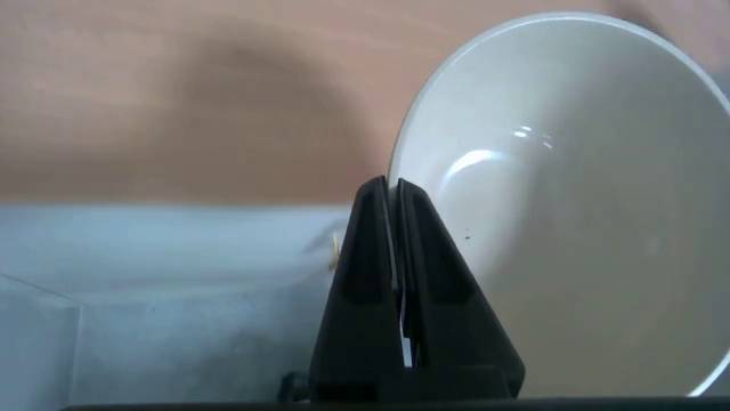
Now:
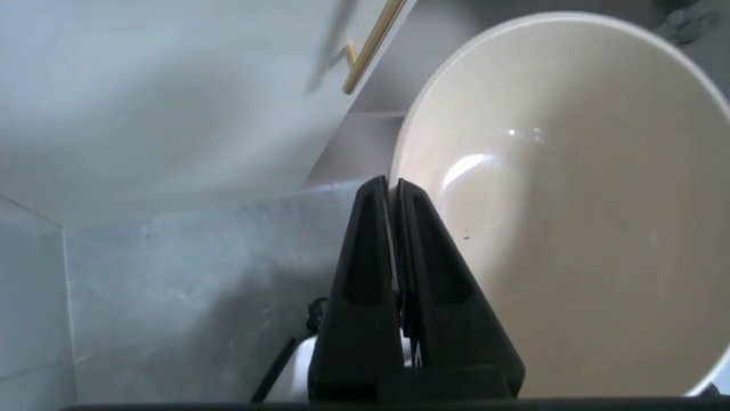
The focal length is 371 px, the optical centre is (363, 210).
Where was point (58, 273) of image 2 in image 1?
[69, 340]
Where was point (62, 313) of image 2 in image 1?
[64, 378]
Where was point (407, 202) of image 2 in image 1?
on the gripper
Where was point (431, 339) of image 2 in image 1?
on the gripper
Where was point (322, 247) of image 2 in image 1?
[305, 331]
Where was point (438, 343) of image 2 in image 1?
on the gripper
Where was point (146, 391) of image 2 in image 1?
out of view
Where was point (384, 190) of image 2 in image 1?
on the gripper
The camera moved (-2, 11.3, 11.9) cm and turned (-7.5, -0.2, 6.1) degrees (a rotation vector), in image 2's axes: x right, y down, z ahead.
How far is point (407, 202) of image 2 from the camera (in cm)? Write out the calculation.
Match in image 1: it moves with the camera, so can't triangulate
Estimated depth: about 10.0 cm
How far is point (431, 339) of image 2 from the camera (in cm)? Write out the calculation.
Match in image 1: it moves with the camera, so can't triangulate
Estimated depth: about 6.8 cm
